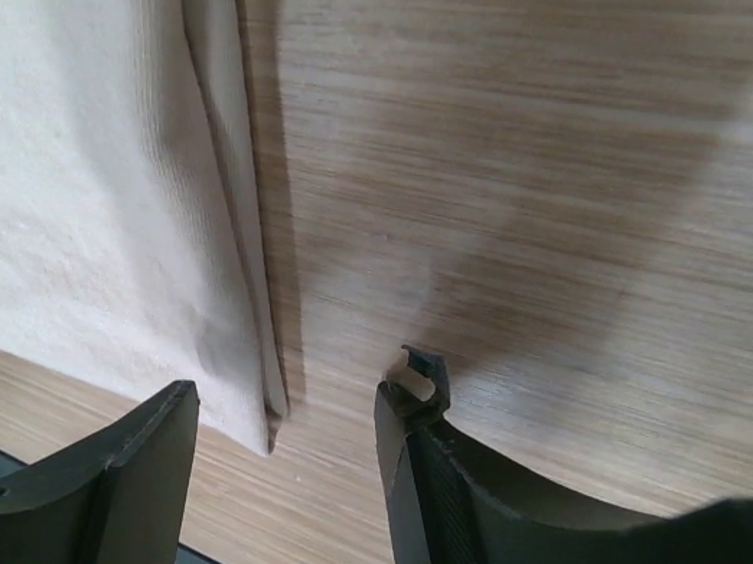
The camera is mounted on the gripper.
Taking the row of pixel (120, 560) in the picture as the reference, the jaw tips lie above it.
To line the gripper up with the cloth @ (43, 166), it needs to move 58 millimeters to the left.
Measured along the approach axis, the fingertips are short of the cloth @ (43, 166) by 34 millimeters.
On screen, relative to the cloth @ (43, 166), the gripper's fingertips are lower.
